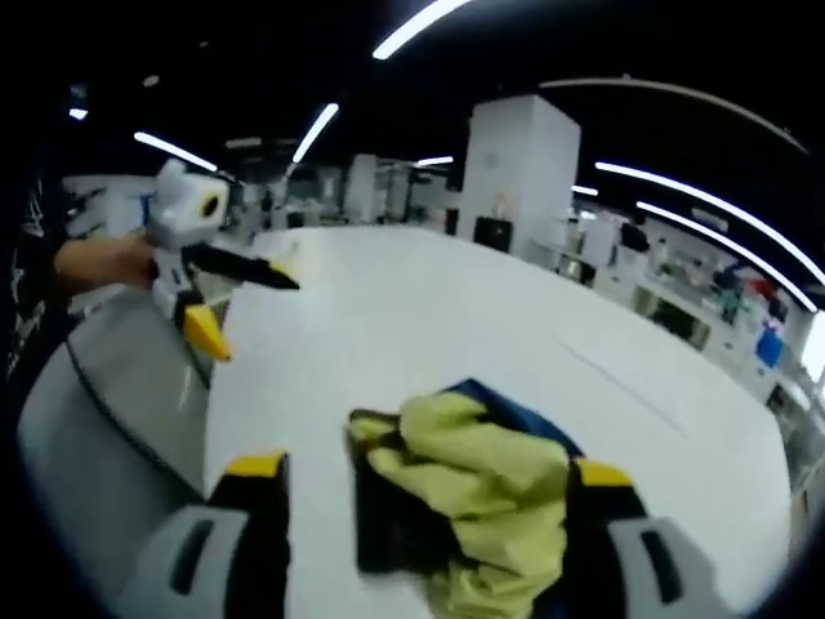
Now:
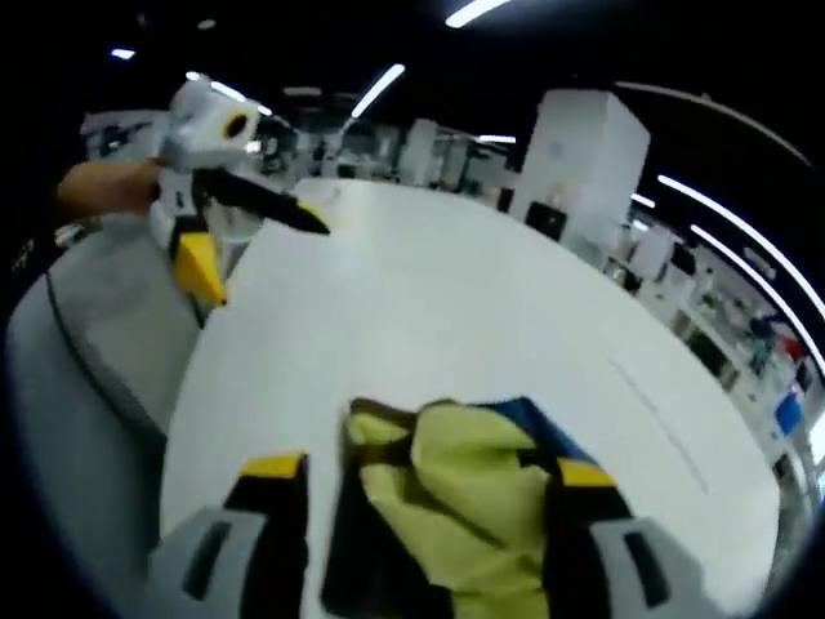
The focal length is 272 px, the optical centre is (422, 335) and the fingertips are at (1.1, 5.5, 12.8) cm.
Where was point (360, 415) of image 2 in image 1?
[359, 420]
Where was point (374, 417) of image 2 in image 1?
[369, 420]
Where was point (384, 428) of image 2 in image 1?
[378, 426]
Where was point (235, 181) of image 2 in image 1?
[214, 252]
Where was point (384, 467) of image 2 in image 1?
[384, 449]
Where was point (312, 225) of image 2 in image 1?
[285, 282]
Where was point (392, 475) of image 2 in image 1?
[390, 452]
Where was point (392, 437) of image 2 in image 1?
[385, 431]
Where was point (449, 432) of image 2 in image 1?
[422, 410]
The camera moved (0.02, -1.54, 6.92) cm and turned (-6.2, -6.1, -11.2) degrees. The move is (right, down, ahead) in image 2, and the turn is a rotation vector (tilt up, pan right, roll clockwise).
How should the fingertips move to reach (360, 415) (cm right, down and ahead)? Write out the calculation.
Same point in image 1: (359, 420)
Lens distortion: small
With the camera's turn undone = (359, 420) rotated by (6.2, 6.1, 11.2) degrees = (378, 377)
Disparity in y = 377 - 415 = -38 px
Pixels from centre = 377 - 335 = 42 px
Depth = (focal length · move down - pixels from centre · move ahead) / disparity = (272 · (-1.54) - 42 · 6.92) / (-38) = (-418.88 - 290.64) / (-38) = -709.52 / (-38) = 18.7 cm
Right of the camera ≈ -4.5 cm
Down from the camera ≈ 5.8 cm
From the fingertips = (right, down, depth) - fingertips = (-4.5, 5.8, 18.7) - (1.1, 5.5, 12.8) = (-5.6, 0.3, 5.9) cm
Would closing now pinch that exact spot? no
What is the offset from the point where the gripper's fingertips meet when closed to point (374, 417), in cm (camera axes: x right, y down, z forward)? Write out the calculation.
Same point in image 1: (369, 420)
Lens distortion: small
With the camera's turn undone = (369, 420) rotated by (6.2, 6.1, 11.2) degrees = (387, 379)
Disparity in y = 379 - 417 = -38 px
Pixels from centre = 379 - 335 = 44 px
Depth = (focal length · move down - pixels from centre · move ahead) / disparity = (272 · (-1.54) - 44 · 6.92) / (-38) = (-418.88 - 304.48) / (-38) = -723.36 / (-38) = 19.0 cm
Right of the camera ≈ -3.5 cm
Down from the camera ≈ 5.9 cm
From the fingertips = (right, down, depth) - fingertips = (-3.5, 5.9, 19.0) - (1.1, 5.5, 12.8) = (-4.6, 0.4, 6.2) cm
Would closing now pinch that exact spot? no
